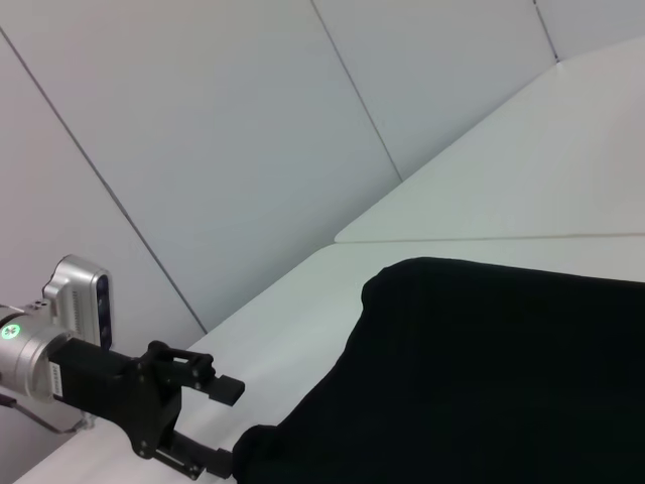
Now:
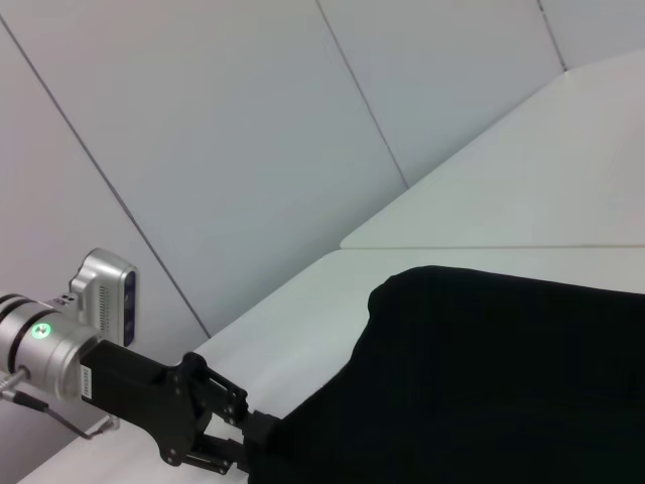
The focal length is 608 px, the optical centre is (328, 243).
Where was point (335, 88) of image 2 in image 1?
[327, 82]
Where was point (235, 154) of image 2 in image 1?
[228, 150]
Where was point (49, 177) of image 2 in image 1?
[42, 175]
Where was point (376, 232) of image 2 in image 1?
[370, 226]
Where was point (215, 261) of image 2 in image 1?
[209, 257]
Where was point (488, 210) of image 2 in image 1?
[481, 201]
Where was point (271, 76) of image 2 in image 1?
[263, 71]
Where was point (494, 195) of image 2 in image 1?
[487, 186]
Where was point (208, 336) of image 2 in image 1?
[204, 332]
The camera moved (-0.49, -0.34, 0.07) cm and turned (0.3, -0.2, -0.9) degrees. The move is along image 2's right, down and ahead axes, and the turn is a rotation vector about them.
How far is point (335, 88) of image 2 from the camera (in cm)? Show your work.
In image 1: (327, 82)
Lens distortion: small
With the camera's turn undone = (327, 82) rotated by (-0.3, 0.2, 0.9) degrees = (332, 85)
Parallax in x = 332 − 335 = -3 px, too small to triangulate
Depth by eye ≈ 91.0 cm
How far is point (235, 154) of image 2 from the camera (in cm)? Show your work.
In image 1: (228, 150)
Lens distortion: small
With the camera's turn undone = (228, 150) rotated by (-0.3, 0.2, 0.9) degrees = (232, 152)
Parallax in x = 232 − 235 = -3 px, too small to triangulate
Depth by eye ≈ 84.8 cm
